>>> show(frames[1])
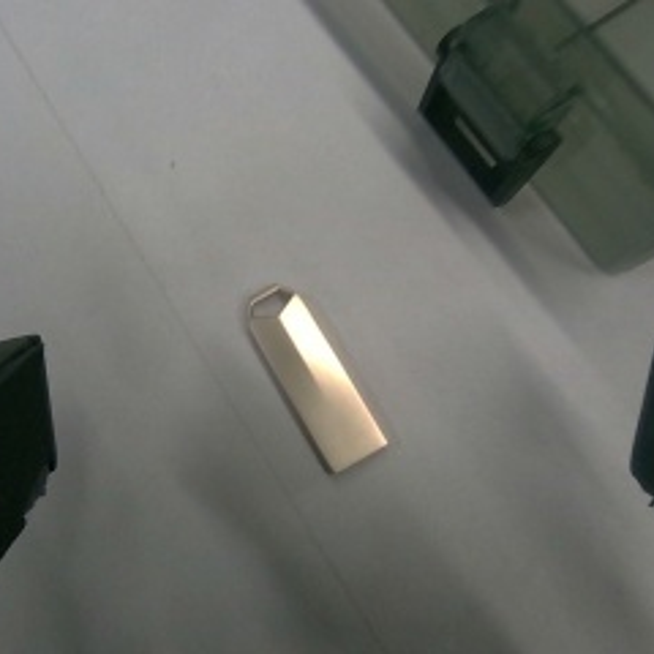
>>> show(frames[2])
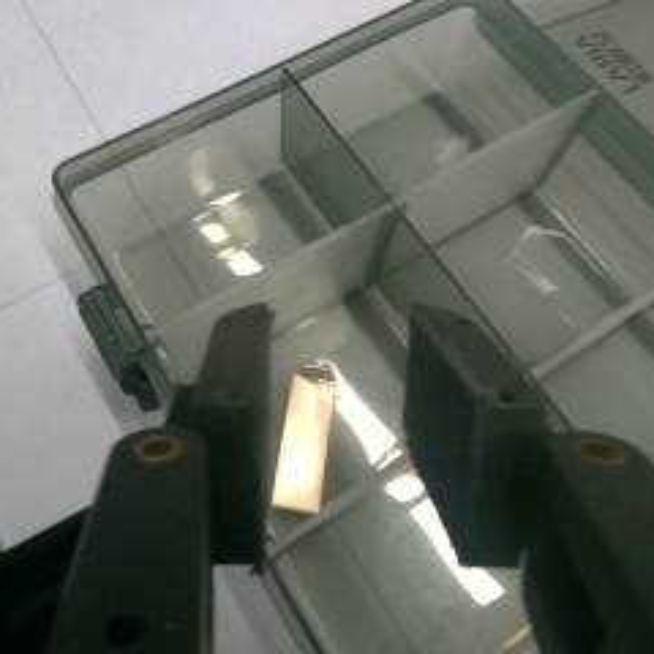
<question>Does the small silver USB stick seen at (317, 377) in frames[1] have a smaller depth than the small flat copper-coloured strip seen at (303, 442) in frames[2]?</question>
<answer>yes</answer>
